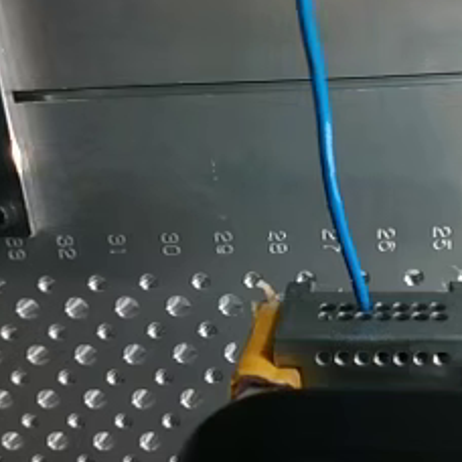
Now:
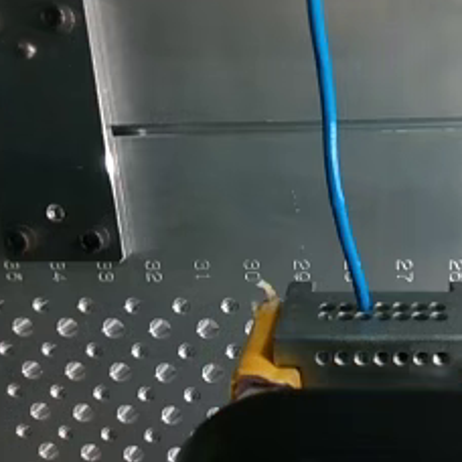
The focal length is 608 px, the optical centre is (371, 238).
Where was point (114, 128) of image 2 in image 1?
[15, 94]
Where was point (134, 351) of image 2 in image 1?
[52, 333]
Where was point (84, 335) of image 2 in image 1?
out of view
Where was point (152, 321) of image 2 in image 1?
[69, 300]
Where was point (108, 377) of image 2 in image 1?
[26, 361]
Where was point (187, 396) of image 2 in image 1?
[110, 378]
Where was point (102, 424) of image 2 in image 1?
[22, 410]
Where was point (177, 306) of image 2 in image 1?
[93, 284]
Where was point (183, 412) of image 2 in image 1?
[108, 395]
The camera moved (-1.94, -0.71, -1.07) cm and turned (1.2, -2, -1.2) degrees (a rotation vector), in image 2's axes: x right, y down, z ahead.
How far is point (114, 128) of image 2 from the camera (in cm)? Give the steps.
Match in image 1: (15, 94)
Lens distortion: small
Without the rotation = (15, 94) rotated by (-1.2, 2, 1.2) degrees = (47, 103)
Disparity in x = 47 - 114 = -67 px
Pixels from centre = 47 - 371 = -324 px
Depth = (focal length × move right - pixels from centre × move ahead) / disparity = (608 × (-1.94) - (-324) × (-1.07)) / (-67) = (-1179.52 - 346.68) / (-67) = -1526.2 / (-67) = 22.8 cm
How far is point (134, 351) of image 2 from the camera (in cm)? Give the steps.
Match in image 1: (52, 333)
Lens distortion: small
Without the rotation = (52, 333) rotated by (-1.2, 2, 1.2) degrees = (76, 338)
Disparity in x = 76 - 134 = -58 px
Pixels from centre = 76 - 371 = -295 px
Depth = (focal length × move right - pixels from centre × move ahead) / disparity = (608 × (-1.94) - (-295) × (-1.07)) / (-58) = (-1179.52 - 315.65) / (-58) = -1495.17 / (-58) = 25.8 cm
